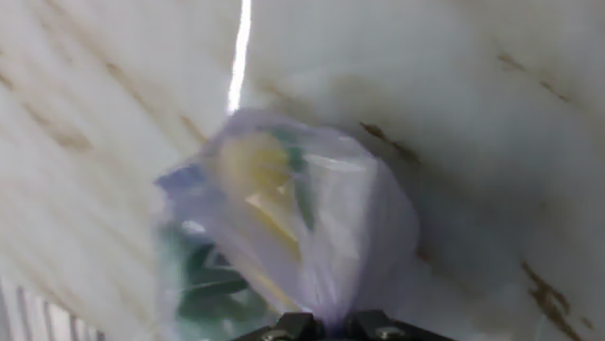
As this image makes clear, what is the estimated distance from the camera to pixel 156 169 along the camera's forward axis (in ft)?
1.579

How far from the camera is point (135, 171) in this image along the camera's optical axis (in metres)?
0.496

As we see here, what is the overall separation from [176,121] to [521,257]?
26.0cm

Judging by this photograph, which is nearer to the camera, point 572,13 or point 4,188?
point 572,13

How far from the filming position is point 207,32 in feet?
1.283

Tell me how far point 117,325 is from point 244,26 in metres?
0.382

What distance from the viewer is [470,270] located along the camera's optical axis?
369 millimetres

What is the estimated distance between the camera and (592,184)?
0.998 feet

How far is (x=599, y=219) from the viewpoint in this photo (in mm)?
311

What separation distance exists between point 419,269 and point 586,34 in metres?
0.184

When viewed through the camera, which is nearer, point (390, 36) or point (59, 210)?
point (390, 36)

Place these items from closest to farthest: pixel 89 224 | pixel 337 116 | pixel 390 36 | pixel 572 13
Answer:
pixel 572 13
pixel 390 36
pixel 337 116
pixel 89 224

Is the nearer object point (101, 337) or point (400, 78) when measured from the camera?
point (400, 78)

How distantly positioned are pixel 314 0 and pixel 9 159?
38.3 cm

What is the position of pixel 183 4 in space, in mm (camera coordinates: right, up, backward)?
(-77, 108, -391)

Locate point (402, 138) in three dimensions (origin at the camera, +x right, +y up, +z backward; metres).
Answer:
(0.060, 0.019, -0.351)

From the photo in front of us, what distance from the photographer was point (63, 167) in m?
0.545

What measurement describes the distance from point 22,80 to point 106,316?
0.252 m

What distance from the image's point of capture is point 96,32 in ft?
1.459

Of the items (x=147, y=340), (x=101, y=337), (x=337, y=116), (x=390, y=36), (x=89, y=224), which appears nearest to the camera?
(x=390, y=36)

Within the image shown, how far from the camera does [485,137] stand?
12.73 inches

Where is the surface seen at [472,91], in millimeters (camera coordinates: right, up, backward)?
(92, 43, -315)

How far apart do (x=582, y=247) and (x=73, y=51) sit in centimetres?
38.5
